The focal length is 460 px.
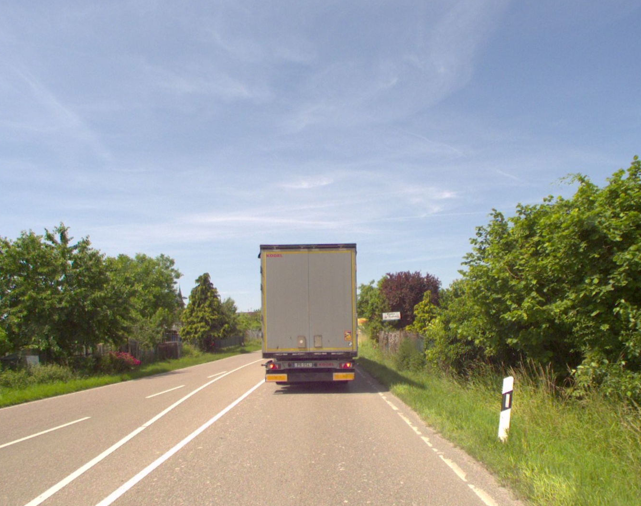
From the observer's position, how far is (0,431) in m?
7.82

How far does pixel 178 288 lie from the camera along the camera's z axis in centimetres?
6421

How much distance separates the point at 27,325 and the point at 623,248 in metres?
21.4

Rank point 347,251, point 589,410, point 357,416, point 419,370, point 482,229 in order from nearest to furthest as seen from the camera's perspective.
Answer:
point 589,410 < point 357,416 < point 482,229 < point 347,251 < point 419,370

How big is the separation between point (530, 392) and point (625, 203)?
11.2 feet

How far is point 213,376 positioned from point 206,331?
2430 cm

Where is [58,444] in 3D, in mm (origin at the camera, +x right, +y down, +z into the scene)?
(-3892, 2785, 6431)

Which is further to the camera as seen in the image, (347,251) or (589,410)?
(347,251)

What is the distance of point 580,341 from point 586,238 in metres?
1.81

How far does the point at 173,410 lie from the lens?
9.53 meters

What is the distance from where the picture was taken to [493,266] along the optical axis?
901 cm

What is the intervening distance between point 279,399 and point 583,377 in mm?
6525

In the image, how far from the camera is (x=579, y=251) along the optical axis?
7629 millimetres

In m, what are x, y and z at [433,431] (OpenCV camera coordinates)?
(1.77, 2.77, 6.93)

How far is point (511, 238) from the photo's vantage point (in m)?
9.73

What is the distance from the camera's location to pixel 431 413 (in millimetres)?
7877

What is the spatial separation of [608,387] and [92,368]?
20165 mm

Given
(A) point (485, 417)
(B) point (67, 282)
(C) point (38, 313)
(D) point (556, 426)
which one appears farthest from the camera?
(B) point (67, 282)

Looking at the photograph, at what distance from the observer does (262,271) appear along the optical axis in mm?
11961

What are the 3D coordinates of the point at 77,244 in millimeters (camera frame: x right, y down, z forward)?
(-10986, -263, 21181)

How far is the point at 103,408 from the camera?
10.1 metres
